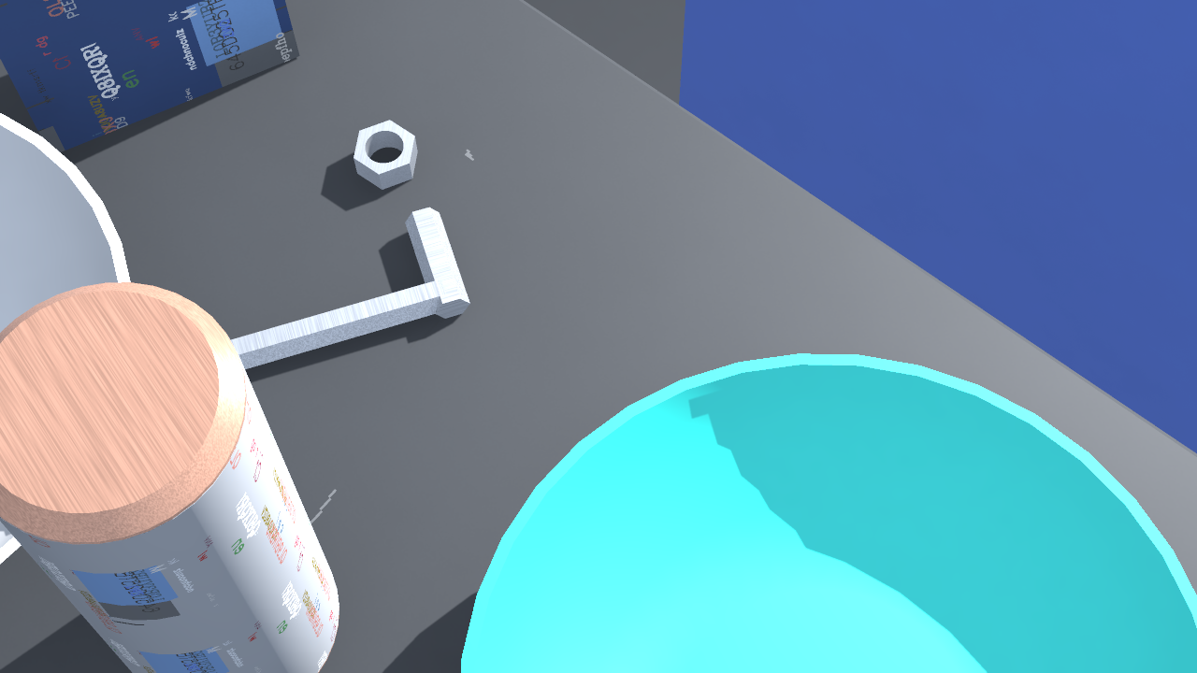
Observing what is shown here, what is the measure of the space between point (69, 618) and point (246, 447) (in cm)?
14.1

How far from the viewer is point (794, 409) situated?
43.4 centimetres

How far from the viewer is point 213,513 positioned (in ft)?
1.05

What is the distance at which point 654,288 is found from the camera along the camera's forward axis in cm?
47.9

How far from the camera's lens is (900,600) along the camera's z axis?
1.422ft

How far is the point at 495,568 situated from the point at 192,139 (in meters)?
0.17

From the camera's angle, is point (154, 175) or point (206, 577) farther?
point (154, 175)

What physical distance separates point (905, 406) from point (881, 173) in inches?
23.24

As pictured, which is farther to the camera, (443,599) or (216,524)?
(443,599)

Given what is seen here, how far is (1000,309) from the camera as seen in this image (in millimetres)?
1025

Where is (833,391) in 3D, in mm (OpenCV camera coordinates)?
(59, 14, 432)

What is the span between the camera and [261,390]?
0.47 meters

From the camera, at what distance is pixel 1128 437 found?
18.02 inches

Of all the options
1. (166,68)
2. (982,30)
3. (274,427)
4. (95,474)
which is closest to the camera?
(95,474)

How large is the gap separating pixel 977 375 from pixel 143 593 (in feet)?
0.77

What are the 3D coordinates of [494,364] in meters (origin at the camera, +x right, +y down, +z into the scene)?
(-0.028, 0.007, 0.468)

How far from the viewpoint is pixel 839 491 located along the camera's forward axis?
439 mm
